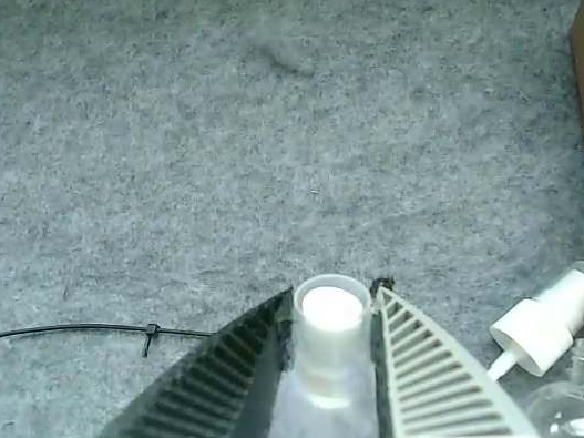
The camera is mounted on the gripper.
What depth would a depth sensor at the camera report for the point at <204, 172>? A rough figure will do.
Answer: about 0.23 m
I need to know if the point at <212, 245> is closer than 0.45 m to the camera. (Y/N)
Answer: Y
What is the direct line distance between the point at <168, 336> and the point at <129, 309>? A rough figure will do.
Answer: about 0.02 m
